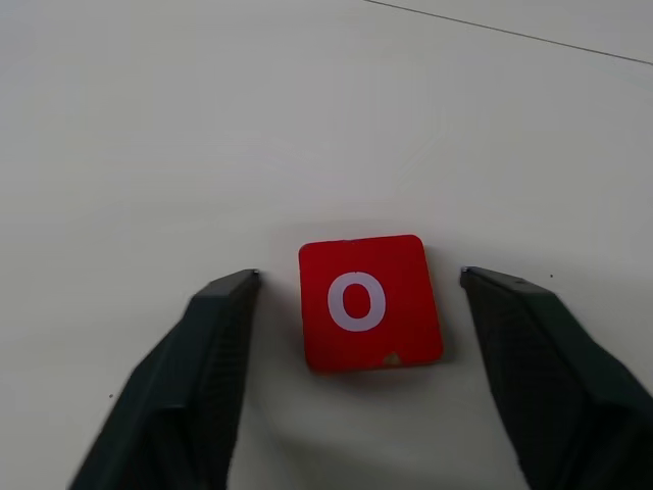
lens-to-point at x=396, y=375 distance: 96 millimetres
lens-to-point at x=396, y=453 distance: 88 millimetres
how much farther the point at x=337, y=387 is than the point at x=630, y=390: 34 millimetres
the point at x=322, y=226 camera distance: 111 millimetres
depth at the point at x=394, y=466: 87 millimetres
